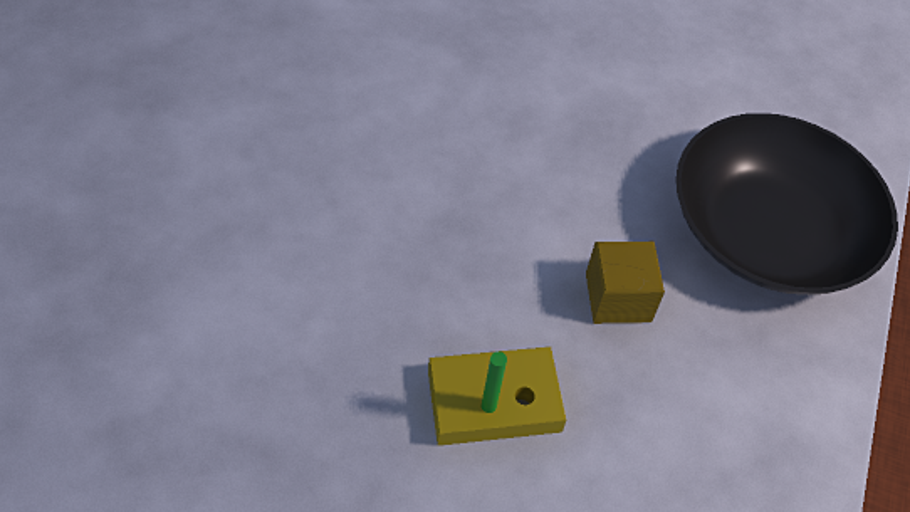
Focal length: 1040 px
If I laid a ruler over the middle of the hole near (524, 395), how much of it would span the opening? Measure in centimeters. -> 1.0 cm
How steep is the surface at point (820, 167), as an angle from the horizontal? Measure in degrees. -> 45°
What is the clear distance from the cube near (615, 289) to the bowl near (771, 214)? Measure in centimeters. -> 2.4 cm
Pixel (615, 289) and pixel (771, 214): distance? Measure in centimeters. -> 13.4 cm
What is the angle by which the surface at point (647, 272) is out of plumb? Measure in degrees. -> 90°
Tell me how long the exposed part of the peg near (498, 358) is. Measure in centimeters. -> 4.7 cm
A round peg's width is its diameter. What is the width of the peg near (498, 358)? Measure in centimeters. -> 0.8 cm
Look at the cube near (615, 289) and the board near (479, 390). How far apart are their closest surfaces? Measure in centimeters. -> 3.4 cm
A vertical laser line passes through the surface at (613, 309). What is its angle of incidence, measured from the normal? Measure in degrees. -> 90°
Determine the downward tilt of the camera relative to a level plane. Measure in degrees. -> 55°
